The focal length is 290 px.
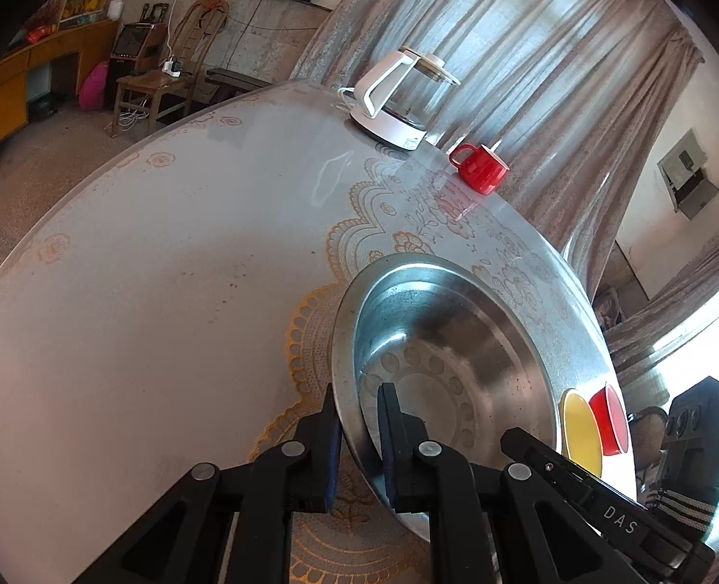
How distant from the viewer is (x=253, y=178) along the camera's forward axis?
233 mm

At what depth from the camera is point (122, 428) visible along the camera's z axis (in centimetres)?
8.9

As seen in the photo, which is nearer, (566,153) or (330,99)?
(330,99)

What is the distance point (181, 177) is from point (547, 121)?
1859mm

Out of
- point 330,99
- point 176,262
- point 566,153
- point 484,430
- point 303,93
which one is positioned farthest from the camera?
point 566,153

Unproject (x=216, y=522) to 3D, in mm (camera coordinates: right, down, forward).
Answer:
(-37, 58, 51)

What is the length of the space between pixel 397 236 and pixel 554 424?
0.22 metres

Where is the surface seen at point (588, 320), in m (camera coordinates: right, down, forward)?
(0.584, 0.059, 0.576)

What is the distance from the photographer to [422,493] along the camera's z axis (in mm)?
63

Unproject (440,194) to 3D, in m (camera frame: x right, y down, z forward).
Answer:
(0.125, -0.153, 0.428)

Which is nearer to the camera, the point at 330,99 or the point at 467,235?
the point at 467,235

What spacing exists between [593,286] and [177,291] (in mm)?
2299

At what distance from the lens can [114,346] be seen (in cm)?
10.6

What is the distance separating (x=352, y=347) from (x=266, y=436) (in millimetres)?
64

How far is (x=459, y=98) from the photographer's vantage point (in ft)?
4.28

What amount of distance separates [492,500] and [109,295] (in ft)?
0.64

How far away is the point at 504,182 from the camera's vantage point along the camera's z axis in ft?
5.07

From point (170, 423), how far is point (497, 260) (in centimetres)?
43.0

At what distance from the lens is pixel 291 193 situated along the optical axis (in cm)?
24.4

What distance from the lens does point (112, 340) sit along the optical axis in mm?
107

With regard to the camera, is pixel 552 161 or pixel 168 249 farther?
pixel 552 161

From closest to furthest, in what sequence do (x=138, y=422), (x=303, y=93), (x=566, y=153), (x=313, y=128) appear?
(x=138, y=422) < (x=313, y=128) < (x=303, y=93) < (x=566, y=153)

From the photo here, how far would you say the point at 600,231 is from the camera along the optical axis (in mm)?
1441
